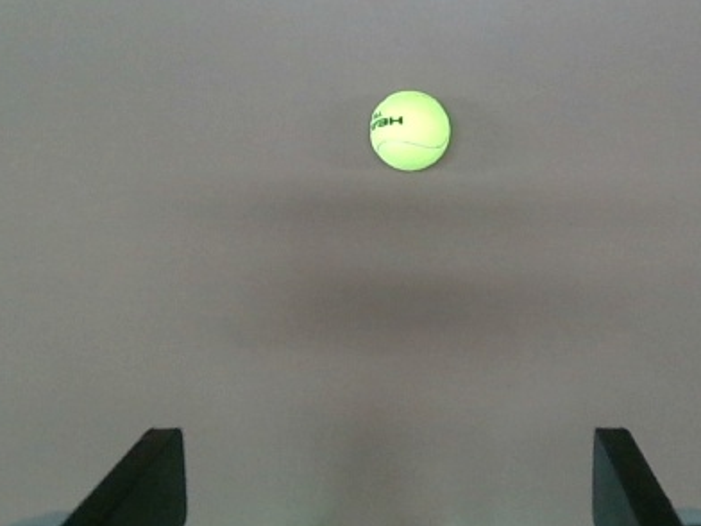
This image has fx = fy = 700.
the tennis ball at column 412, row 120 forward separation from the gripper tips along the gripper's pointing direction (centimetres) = 39
